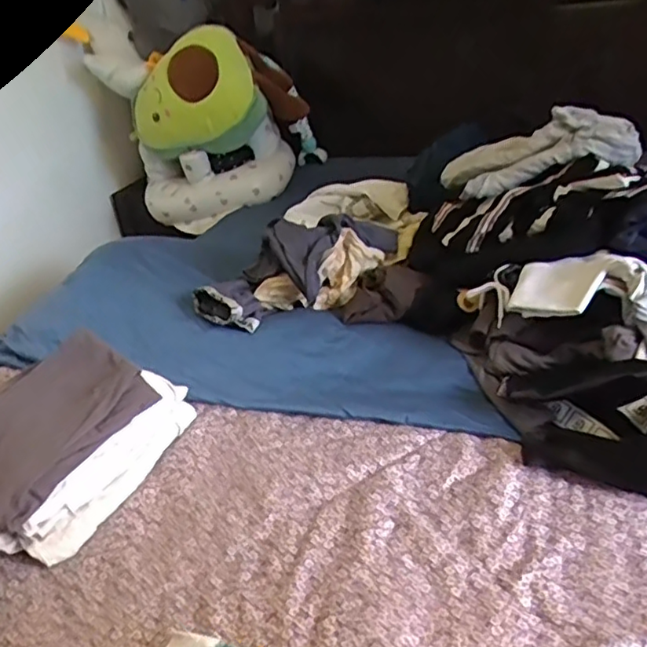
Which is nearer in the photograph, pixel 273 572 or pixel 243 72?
pixel 273 572

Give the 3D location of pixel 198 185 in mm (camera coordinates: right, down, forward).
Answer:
(-341, -375, 1658)

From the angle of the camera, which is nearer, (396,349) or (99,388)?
(99,388)

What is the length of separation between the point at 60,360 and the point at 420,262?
0.58 m

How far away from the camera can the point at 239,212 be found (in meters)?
1.70

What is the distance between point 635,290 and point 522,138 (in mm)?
372

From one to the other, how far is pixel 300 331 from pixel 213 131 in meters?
0.81

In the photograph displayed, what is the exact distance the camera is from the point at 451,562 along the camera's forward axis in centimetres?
65.3

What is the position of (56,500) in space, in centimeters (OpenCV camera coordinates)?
(-31.6, 20.9, 72.0)

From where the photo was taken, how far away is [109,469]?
75.8cm

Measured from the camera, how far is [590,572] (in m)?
0.62

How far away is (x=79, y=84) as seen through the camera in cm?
174.8

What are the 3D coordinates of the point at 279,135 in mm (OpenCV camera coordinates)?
(-126, -533, 1724)

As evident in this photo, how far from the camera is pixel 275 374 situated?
0.93 m

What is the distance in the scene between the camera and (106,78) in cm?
166.6

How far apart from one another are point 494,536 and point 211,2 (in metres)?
1.76

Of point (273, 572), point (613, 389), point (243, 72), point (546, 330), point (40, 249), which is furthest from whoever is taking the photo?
point (40, 249)

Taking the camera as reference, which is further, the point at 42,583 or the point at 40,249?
the point at 40,249

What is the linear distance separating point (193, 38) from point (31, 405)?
1141 millimetres

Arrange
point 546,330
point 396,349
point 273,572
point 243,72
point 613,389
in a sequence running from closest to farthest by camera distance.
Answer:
1. point 273,572
2. point 613,389
3. point 546,330
4. point 396,349
5. point 243,72

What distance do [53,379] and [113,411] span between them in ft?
0.32

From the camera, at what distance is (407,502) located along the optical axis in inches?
28.60

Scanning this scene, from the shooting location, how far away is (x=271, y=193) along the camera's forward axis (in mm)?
1688
